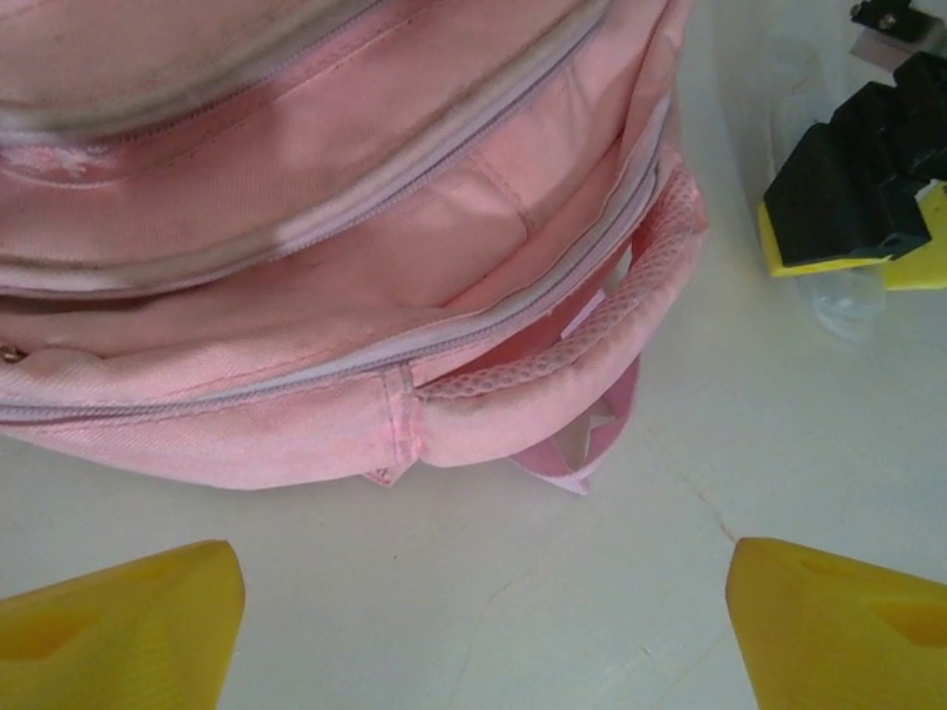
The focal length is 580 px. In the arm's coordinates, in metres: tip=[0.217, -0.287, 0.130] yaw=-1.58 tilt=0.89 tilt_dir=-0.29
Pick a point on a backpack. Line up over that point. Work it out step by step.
Backpack: pixel (372, 296)
Going straight down, the gripper lands at: (378, 576)
Gap right in the picture ≈ -0.018 m
Gap up in the picture ≈ 0.064 m
Picture right, in the arm's axes = (cos(yaw), sin(yaw)) = (cos(-1.58), sin(-1.58)) = (-0.009, -1.000)
Picture up, in the arm's axes = (-sin(yaw), cos(yaw)) = (1.000, -0.009)
Move = gap right · picture right + gap up · picture up = -0.018 · (-0.009, -1.000) + 0.064 · (1.000, -0.009) = (0.064, 0.017) m
New position = tip + move = (0.217, -0.287) + (0.064, 0.017) = (0.281, -0.270) m
Distance to move = √(0.064² + 0.017²) = 0.066 m
Lined up before moving (within 0.02 m)? 0.066 ≥ 0.02, so no
